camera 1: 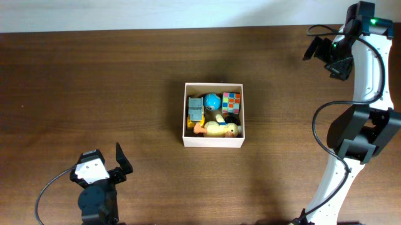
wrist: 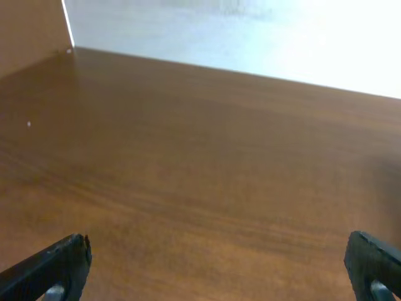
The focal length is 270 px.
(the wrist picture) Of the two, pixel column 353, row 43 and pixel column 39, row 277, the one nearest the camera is pixel column 39, row 277.
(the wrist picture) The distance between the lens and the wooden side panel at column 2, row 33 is 21 inches.
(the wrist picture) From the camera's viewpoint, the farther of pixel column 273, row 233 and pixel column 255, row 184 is pixel column 255, row 184.
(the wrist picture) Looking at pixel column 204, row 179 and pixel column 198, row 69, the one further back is pixel column 198, row 69.
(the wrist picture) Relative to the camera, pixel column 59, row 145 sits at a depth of 15 inches.
